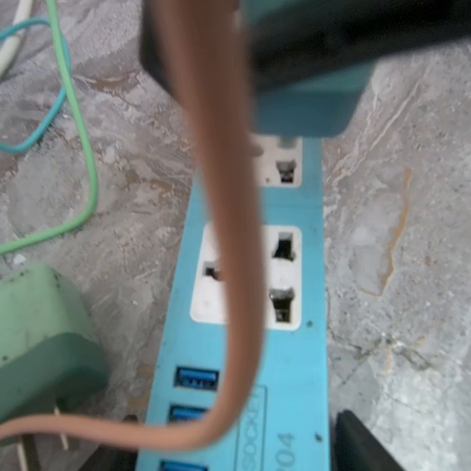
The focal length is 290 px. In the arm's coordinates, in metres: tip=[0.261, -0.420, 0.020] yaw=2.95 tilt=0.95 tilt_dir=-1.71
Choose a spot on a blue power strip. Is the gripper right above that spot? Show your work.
Blue power strip: pixel (293, 377)
Spot straight below the gripper: (239, 423)
Gap right in the picture ≈ 0.016 m
Gap up in the picture ≈ 0.010 m
Picture right, in the arm's axes = (cos(yaw), sin(yaw)) = (cos(2.95), sin(2.95)) = (-0.982, 0.190)
Picture up, in the arm's axes = (-sin(yaw), cos(yaw)) = (-0.190, -0.982)
Move = gap right × picture right + gap up × picture up = 0.016 × (-0.982, 0.190) + 0.010 × (-0.190, -0.982) = (-0.018, -0.007) m
New position = tip + move = (0.261, -0.420) + (-0.018, -0.007) = (0.243, -0.427) m
Distance to move = √((-0.018)² + (-0.007)²) = 0.019 m
Lined up (within 0.02 m)? 0.019 < 0.02, so yes
